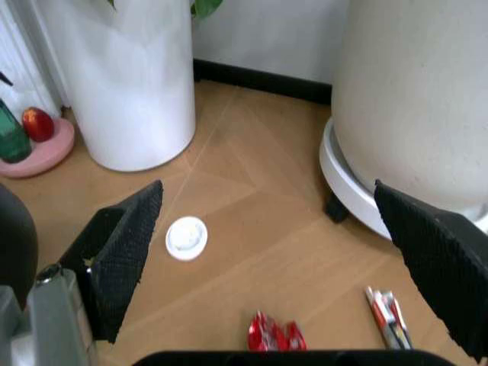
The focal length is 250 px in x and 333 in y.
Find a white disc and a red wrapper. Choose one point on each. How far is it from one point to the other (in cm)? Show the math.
White disc: at (187, 238), depth: about 55.6 cm
Red wrapper: at (275, 335), depth: about 40.3 cm
Gap across the image: about 20.4 cm
Depth gap = 55.6 - 40.3 = 15.3 cm
Straight-line distance = sqrt(gap across the image^2 + depth gap^2) = sqrt(20.4^2 + 15.3^2) = 25.5 cm
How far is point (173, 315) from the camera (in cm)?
46.8
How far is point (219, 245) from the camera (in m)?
0.56
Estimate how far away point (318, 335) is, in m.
0.45
